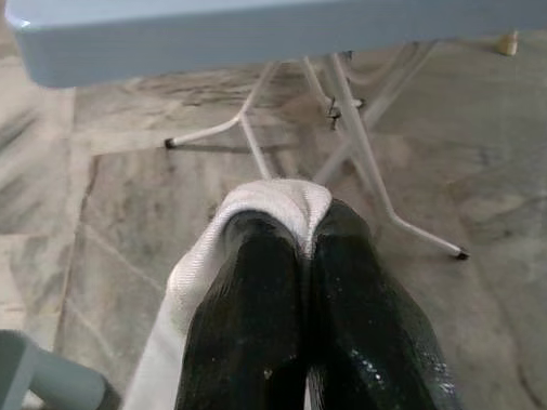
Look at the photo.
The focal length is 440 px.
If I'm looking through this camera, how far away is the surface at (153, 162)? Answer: approx. 46.5 inches
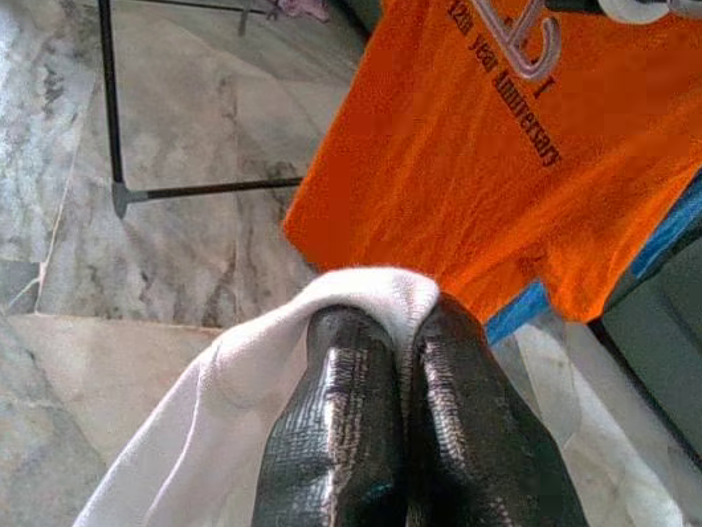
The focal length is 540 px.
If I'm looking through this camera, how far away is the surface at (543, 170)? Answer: approx. 22.2 inches
